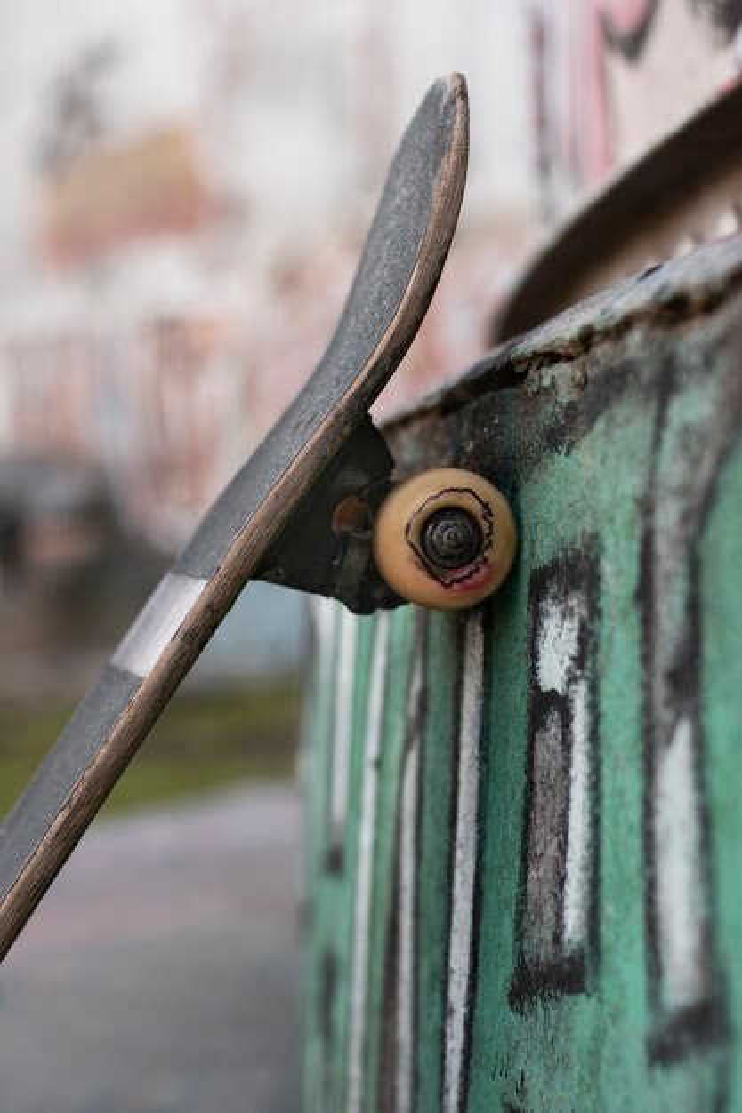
<question>Is the skateboard wheel seen at (445,539) small enough across to fit a 0.082 m opening?</question>
<answer>Yes</answer>
<question>How far from the camera would you say the skateboard wheel seen at (445,539) is? Answer in m. Round it.</question>
<answer>0.85</answer>
